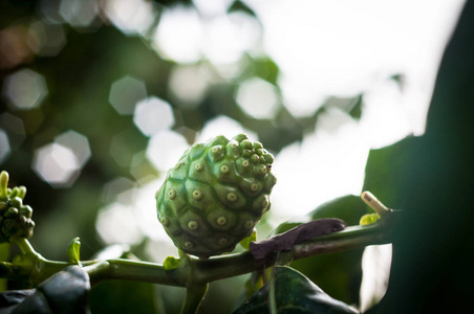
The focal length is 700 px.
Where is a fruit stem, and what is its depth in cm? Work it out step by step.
Pixel: (374, 203)
Endpoints: (362, 193), (386, 214)
Apparent span = √((386 - 362)² + (214 - 193)²) = 32 px
Physical span ≈ 1.3 cm
Depth = focal length × physical span / apparent span = 700 × 1.3 / 32 = 28.4 cm
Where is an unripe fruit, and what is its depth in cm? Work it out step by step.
Pixel: (216, 195)
Endpoints: (174, 244), (260, 143)
Apparent span = √((260 - 174)² + (244 - 143)²) = 133 px
Physical span ≈ 5.2 cm
Depth = focal length × physical span / apparent span = 700 × 5.2 / 133 = 27.4 cm
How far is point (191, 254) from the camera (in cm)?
28.0
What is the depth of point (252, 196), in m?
0.278
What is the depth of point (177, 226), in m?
0.277
